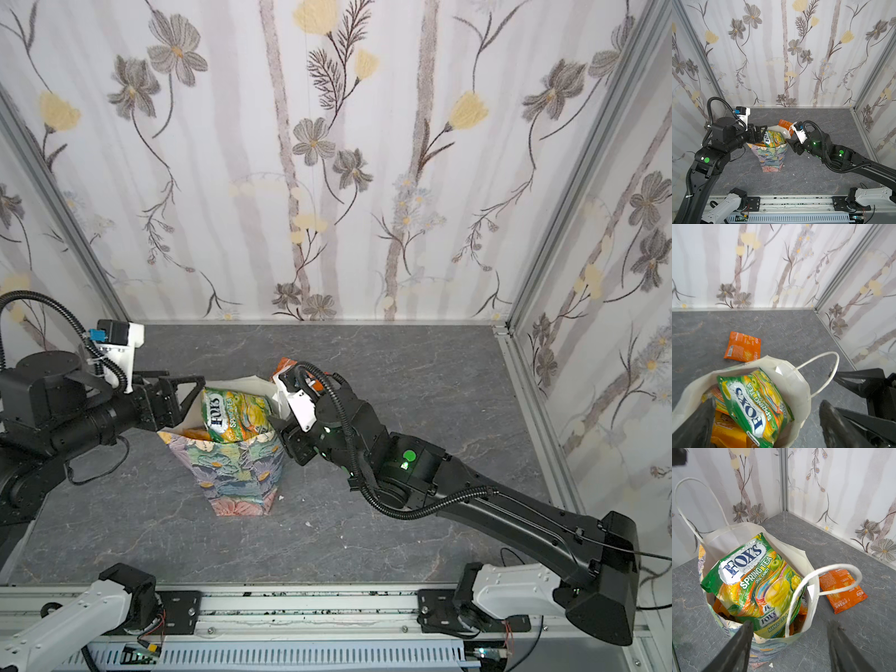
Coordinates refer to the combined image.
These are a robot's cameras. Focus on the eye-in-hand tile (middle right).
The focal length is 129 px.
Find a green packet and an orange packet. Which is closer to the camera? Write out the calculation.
Green packet: pixel (754, 407), depth: about 21.6 cm
Orange packet: pixel (742, 347), depth: about 54.6 cm
Comparison: 21.6 < 54.6
Closer: green packet
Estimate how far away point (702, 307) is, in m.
0.658
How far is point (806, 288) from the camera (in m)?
0.839
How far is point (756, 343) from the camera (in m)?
0.598
